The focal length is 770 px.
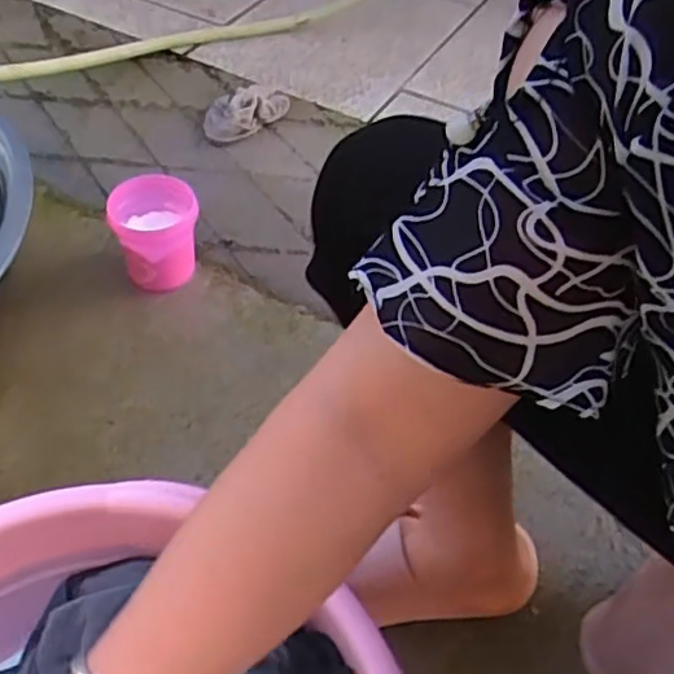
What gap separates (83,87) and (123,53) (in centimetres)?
8.3

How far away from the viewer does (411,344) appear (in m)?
0.296

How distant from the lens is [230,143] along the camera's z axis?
1028 mm

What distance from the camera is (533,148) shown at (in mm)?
254

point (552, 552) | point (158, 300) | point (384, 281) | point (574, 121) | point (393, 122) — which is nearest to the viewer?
point (574, 121)

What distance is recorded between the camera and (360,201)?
19.27 inches

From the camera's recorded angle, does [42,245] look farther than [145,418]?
Yes

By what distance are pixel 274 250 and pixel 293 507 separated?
2.125 feet

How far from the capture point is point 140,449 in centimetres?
75.6

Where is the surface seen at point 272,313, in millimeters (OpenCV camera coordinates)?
(-75, -28, 895)

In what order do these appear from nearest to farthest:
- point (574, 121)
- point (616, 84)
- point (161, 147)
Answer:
1. point (616, 84)
2. point (574, 121)
3. point (161, 147)

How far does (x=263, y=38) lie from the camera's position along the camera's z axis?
3.858ft

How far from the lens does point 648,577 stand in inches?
25.95

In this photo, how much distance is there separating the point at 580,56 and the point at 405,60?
1.007 metres

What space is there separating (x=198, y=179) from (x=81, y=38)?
37.8 centimetres

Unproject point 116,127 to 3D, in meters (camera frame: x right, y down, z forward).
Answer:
(-0.313, -0.297, 1.076)

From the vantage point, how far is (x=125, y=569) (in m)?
0.550

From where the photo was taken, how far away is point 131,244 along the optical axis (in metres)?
0.838

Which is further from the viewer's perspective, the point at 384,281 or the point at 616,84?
the point at 384,281

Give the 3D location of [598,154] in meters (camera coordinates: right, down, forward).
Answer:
(0.083, -0.058, 0.245)

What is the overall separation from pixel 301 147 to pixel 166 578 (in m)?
0.794

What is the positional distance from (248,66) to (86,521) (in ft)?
2.598

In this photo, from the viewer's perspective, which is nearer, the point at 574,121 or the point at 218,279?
the point at 574,121
